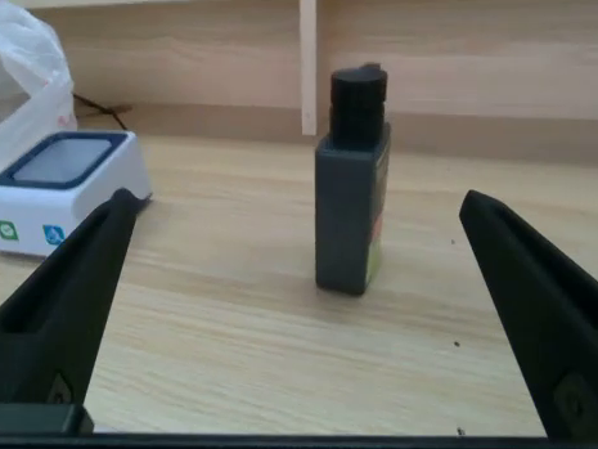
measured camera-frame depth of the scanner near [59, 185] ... 30.9 centimetres
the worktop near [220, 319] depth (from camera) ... 27.6 centimetres
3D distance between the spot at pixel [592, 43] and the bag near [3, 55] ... 64.5 centimetres
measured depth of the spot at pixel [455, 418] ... 21.9 centimetres
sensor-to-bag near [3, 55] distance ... 45.3 centimetres
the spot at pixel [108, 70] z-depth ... 67.6 centimetres
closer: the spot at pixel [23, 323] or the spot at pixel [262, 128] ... the spot at pixel [23, 323]
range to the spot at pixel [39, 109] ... 43.2 centimetres
